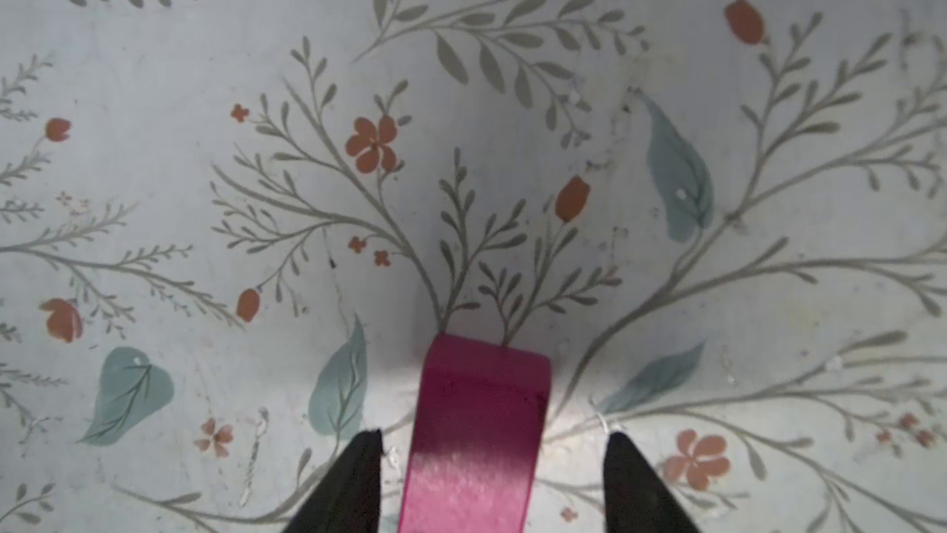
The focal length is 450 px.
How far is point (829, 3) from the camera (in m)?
0.094
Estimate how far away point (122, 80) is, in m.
0.109
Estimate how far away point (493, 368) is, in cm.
10.2
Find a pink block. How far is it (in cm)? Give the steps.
Position in the image: (486, 386)
Opposite edges: (408, 469), (530, 492)
Apparent size = √((530 − 408)² + (492 − 469)²) = 124 px
True size ≈ 2.7 cm
Distance = focal length × true size / apparent size = 450 × 2.7 / 124 = 9.8 cm
